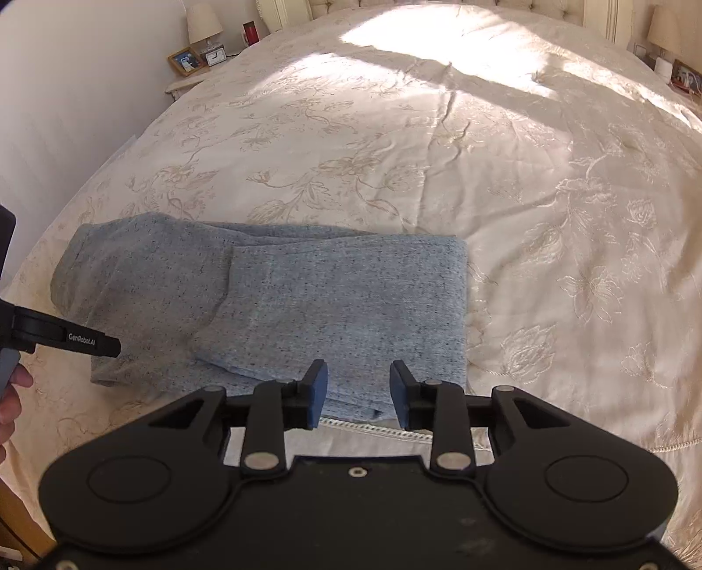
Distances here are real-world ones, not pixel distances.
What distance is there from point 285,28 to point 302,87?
99.9 cm

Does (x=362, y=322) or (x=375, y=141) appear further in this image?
(x=375, y=141)

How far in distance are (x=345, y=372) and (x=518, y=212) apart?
10.78 inches

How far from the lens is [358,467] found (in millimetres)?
57

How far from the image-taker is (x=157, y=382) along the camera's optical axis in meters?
0.286

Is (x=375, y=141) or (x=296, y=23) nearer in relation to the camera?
(x=375, y=141)

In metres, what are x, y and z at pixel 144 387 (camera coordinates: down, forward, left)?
(0.105, 0.286, 0.234)

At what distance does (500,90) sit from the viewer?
1.827 ft

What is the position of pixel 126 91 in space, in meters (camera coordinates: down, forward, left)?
(-1.059, 1.148, 1.247)

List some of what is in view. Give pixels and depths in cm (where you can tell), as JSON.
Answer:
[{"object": "nightstand", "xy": [184, 84], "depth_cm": 134.7}, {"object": "stitched hem", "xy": [373, 428], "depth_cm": 25.3}, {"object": "wall", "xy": [66, 110]}, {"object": "bedspread", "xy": [483, 132], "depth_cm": 46.1}]

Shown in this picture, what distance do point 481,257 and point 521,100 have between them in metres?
0.456

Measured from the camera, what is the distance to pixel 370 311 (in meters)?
0.309

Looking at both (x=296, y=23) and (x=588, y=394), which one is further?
(x=296, y=23)

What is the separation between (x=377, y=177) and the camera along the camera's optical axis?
1.376 ft

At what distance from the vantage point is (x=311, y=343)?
0.978 ft

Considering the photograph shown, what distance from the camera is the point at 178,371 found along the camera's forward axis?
11.56 inches

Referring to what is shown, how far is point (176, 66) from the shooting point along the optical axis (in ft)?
4.481
